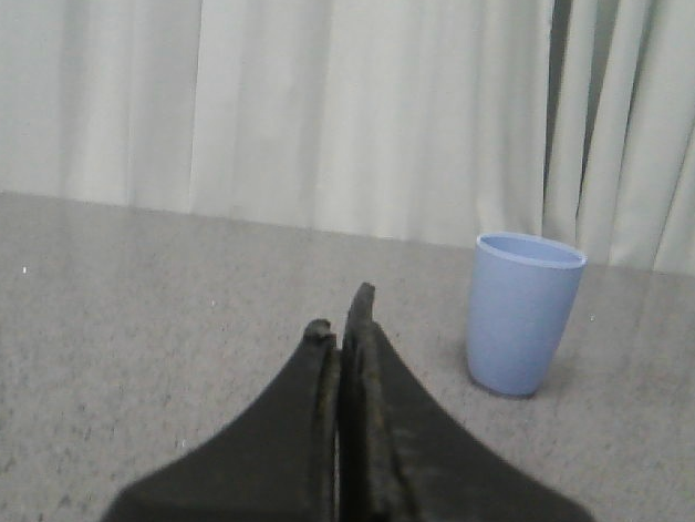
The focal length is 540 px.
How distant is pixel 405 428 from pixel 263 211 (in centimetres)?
74.5

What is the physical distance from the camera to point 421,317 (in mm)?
537

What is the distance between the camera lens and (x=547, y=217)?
801mm

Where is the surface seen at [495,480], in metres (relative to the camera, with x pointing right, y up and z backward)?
(0.017, -0.026, -0.066)

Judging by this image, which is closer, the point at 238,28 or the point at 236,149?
the point at 238,28

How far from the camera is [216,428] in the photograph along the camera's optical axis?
330 millimetres

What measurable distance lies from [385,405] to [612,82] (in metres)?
0.800

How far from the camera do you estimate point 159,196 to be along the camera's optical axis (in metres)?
0.797

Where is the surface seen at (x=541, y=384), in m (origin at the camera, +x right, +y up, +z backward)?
(0.154, -0.097, -0.437)

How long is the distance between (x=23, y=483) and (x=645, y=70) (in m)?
0.839

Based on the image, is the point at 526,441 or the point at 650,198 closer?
the point at 526,441

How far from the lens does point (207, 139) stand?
770 mm

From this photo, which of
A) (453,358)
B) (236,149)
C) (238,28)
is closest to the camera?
(453,358)

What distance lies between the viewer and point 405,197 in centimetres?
79.9

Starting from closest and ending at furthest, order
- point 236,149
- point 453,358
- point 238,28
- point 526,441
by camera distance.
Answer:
point 526,441 → point 453,358 → point 238,28 → point 236,149

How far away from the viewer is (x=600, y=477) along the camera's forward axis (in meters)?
0.332

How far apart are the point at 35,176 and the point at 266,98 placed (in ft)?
1.169

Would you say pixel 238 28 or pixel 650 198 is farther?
pixel 650 198

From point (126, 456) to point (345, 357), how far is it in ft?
0.762

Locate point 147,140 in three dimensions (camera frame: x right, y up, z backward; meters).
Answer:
(-0.285, 0.172, -0.771)

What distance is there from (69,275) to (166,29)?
37.8cm

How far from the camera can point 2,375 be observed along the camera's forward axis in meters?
0.358

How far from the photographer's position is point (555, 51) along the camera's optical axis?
2.393 ft
